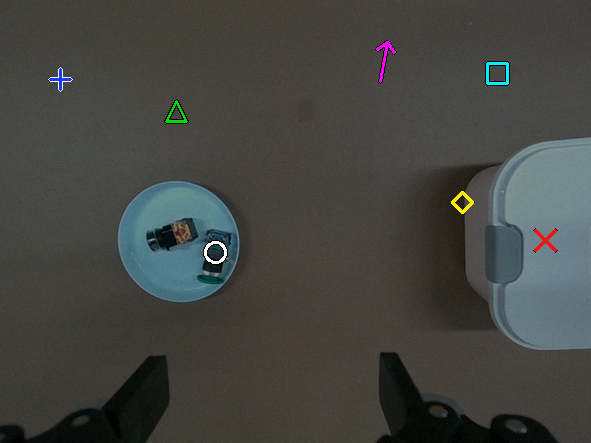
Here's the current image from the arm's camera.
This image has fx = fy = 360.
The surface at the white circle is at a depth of 52.4 centimeters.
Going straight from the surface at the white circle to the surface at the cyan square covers 48.5 centimeters.
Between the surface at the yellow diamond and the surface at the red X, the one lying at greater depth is the surface at the yellow diamond.
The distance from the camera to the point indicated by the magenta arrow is 51.1 centimeters.
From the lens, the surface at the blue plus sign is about 53.1 centimeters away.
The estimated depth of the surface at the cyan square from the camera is 51.2 centimeters.
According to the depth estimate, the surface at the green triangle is 53.2 centimeters from the camera.
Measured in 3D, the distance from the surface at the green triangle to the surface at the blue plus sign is 18.2 centimeters.
